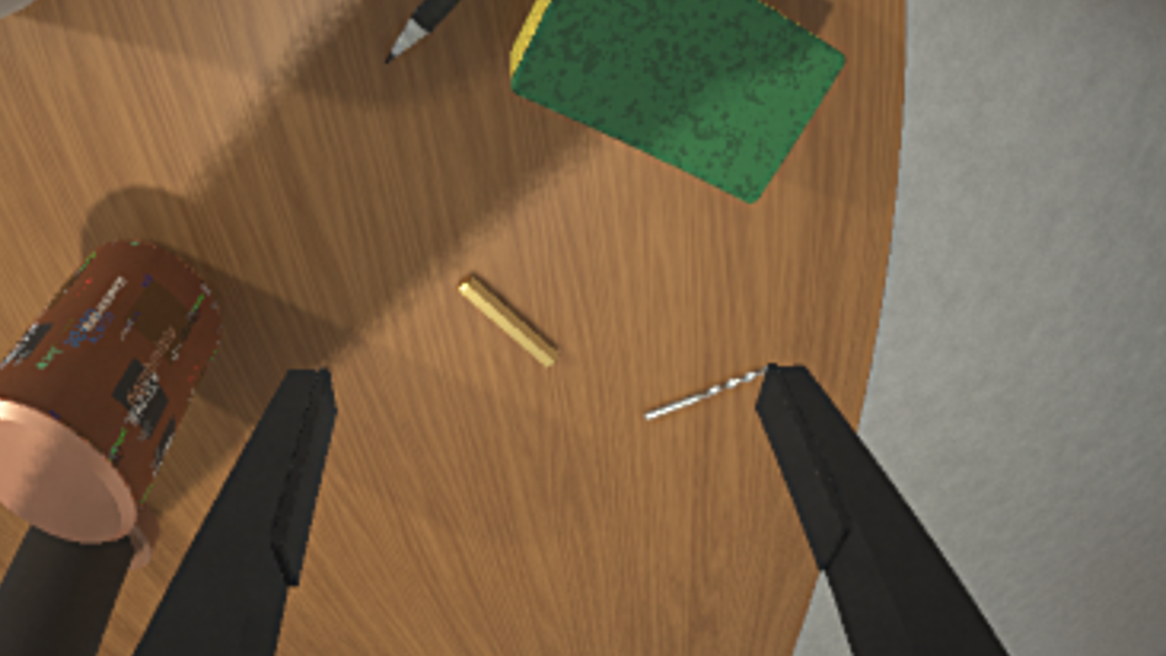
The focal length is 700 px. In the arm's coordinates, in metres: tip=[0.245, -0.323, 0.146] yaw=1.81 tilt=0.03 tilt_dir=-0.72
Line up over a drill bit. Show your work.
Drill bit: pixel (702, 396)
Going straight down, the gripper lands at: (529, 79)
Offset right in the picture ≈ 0.085 m
Offset up in the picture ≈ -0.145 m
Picture right, in the arm's axes = (cos(yaw), sin(yaw)) = (cos(1.81), sin(1.81)) = (-0.237, 0.972)
Picture up, in the arm's axes = (-sin(yaw), cos(yaw)) = (-0.972, -0.237)
Move = offset right × picture right + offset up × picture up = 0.085 × (-0.237, 0.972) + (-0.145) × (-0.972, -0.237) = (0.121, 0.117) m
Target = tip + move = (0.245, -0.323) + (0.121, 0.117) = (0.366, -0.206) m
Distance to move = √(0.121² + 0.117²) = 0.168 m
Lined up before moving (within 0.02 m)? 0.168 ≥ 0.02, so no
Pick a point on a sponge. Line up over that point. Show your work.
Sponge: pixel (670, 58)
Going straight down, the gripper lands at: (529, 79)
Offset right in the picture ≈ 0.041 m
Offset up in the picture ≈ 0.020 m
Picture right, in the arm's axes = (cos(yaw), sin(yaw)) = (cos(1.81), sin(1.81)) = (-0.237, 0.972)
Picture up, in the arm's axes = (-sin(yaw), cos(yaw)) = (-0.972, -0.237)
Move = offset right × picture right + offset up × picture up = 0.041 × (-0.237, 0.972) + 0.020 × (-0.972, -0.237) = (-0.029, 0.035) m
Target = tip + move = (0.245, -0.323) + (-0.029, 0.035) = (0.216, -0.288) m
Distance to move = √((-0.029)² + 0.035²) = 0.045 m
Lined up before moving (within 0.02 m)? 0.045 ≥ 0.02, so no
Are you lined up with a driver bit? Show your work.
Driver bit: pixel (508, 320)
Going straight down, the gripper lands at: (529, 79)
Offset right in the picture ≈ -0.005 m
Offset up in the picture ≈ -0.099 m
Picture right, in the arm's axes = (cos(yaw), sin(yaw)) = (cos(1.81), sin(1.81)) = (-0.237, 0.972)
Picture up, in the arm's axes = (-sin(yaw), cos(yaw)) = (-0.972, -0.237)
Move = offset right × picture right + offset up × picture up = -0.005 × (-0.237, 0.972) + (-0.099) × (-0.972, -0.237) = (0.097, 0.019) m
Target = tip + move = (0.245, -0.323) + (0.097, 0.019) = (0.342, -0.304) m
Distance to move = √(0.097² + 0.019²) = 0.099 m
Lined up (within 0.02 m)? 0.099 ≥ 0.02, so no
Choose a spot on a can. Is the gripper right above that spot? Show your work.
Can: pixel (93, 393)
Going straight down, the gripper lands at: (529, 79)
Offset right in the picture ≈ -0.143 m
Offset up in the picture ≈ -0.074 m
Picture right, in the arm's axes = (cos(yaw), sin(yaw)) = (cos(1.81), sin(1.81)) = (-0.237, 0.972)
Picture up, in the arm's axes = (-sin(yaw), cos(yaw)) = (-0.972, -0.237)
Move = offset right × picture right + offset up × picture up = -0.143 × (-0.237, 0.972) + (-0.074) × (-0.972, -0.237) = (0.106, -0.121) m
Target = tip + move = (0.245, -0.323) + (0.106, -0.121) = (0.351, -0.444) m
Distance to move = √(0.106² + (-0.121)²) = 0.161 m
Lined up (within 0.02 m)? 0.161 ≥ 0.02, so no
